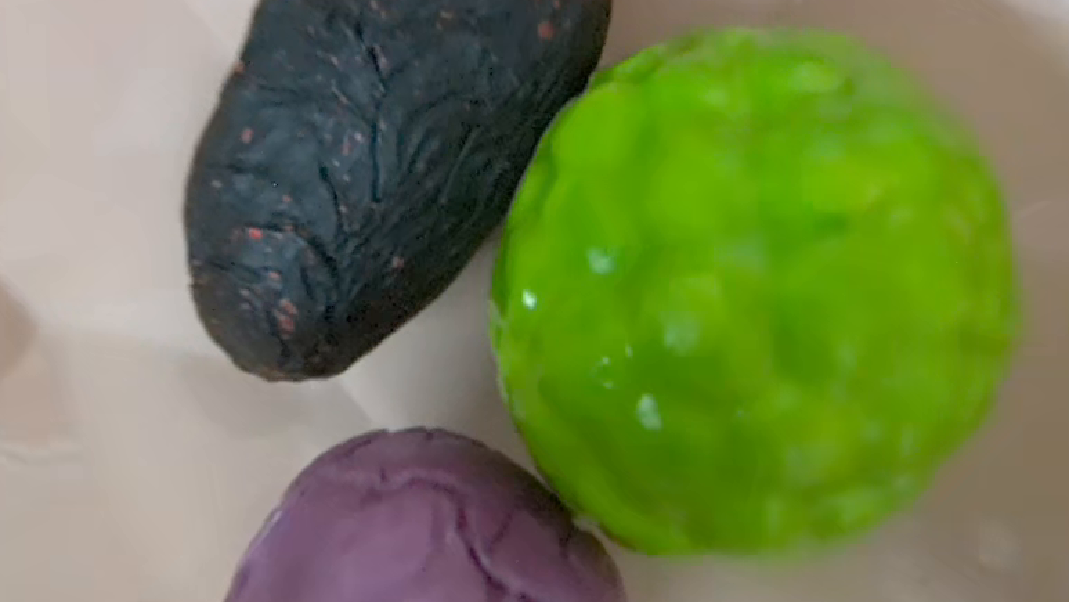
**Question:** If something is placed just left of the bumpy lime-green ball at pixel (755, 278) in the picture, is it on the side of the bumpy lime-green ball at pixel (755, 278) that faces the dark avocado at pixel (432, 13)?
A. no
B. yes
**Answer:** B. yes

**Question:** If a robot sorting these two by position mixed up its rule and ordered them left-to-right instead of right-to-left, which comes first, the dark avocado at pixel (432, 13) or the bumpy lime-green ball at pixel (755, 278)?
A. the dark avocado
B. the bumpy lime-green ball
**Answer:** A. the dark avocado

